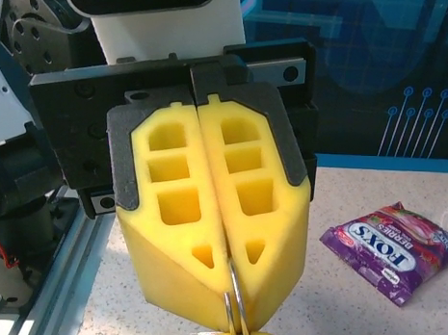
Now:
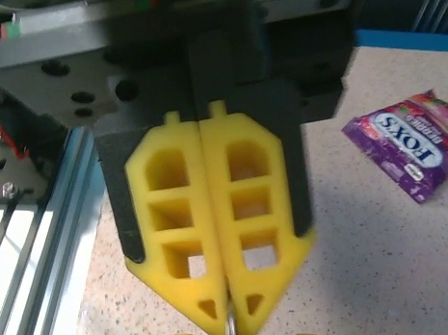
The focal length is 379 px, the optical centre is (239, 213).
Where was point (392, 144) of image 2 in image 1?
[367, 251]
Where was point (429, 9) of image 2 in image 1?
[388, 137]
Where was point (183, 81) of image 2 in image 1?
moved
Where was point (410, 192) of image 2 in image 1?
[390, 295]
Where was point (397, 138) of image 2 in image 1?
[371, 244]
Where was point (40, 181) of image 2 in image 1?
[26, 289]
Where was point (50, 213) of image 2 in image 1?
[30, 322]
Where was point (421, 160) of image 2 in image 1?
[396, 264]
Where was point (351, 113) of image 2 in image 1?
[327, 224]
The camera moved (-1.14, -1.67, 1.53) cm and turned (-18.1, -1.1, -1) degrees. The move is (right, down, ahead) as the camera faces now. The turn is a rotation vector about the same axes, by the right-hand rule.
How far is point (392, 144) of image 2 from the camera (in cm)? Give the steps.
Match in image 1: (367, 251)
Lens distortion: small
Without the rotation = (367, 251) rotated by (18.1, 1.1, 1) degrees = (378, 132)
Disparity in x = 378 - 392 = -14 px
Pixels from centre = 378 - 239 = 139 px
Depth = (focal length * move right - pixels from centre * move ahead) / disparity = (379 * (-1.14) - 139 * 1.53) / (-14) = (-432.06 - 212.67) / (-14) = -644.73 / (-14) = 46.1 cm
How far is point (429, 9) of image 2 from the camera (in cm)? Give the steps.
Match in image 1: (388, 137)
Lens distortion: small
Without the rotation = (388, 137) rotated by (18.1, 1.1, 1) degrees = (418, 1)
Disparity in x = 418 - 429 = -11 px
Pixels from centre = 418 - 239 = 179 px
Depth = (focal length * move right - pixels from centre * move ahead) / disparity = (379 * (-1.14) - 179 * 1.53) / (-11) = (-432.06 - 273.87) / (-11) = -705.93 / (-11) = 64.2 cm
